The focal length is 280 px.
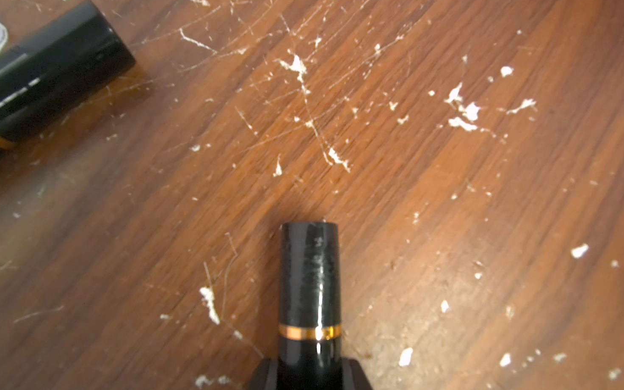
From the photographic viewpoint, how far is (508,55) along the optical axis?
0.409 ft

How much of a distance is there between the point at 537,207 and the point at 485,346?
55mm

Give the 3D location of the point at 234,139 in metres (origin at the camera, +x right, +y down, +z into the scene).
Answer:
(-0.030, -0.019, 0.108)

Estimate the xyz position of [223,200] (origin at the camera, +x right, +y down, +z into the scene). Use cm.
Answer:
(-3.3, 0.2, 10.4)

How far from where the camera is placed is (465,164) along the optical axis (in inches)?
4.54

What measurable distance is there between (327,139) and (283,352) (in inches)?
2.79

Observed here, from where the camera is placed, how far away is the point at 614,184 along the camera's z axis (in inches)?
4.76

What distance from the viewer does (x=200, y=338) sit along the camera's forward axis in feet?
0.316

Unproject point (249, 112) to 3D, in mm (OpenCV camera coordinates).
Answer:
(-24, -29, 110)

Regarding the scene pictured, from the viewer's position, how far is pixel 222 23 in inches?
4.50

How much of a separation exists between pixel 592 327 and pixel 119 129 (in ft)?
0.633

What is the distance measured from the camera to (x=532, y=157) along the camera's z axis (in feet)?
0.390

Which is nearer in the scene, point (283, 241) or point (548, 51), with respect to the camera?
point (283, 241)

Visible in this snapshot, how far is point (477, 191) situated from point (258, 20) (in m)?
0.108

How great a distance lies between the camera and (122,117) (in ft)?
0.344

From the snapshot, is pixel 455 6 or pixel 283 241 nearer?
pixel 283 241

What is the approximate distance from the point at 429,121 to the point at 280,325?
92 mm

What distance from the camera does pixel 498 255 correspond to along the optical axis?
111mm

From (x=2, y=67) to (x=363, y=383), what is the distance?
13.9cm

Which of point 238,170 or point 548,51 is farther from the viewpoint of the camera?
point 548,51

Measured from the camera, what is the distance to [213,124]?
108 mm
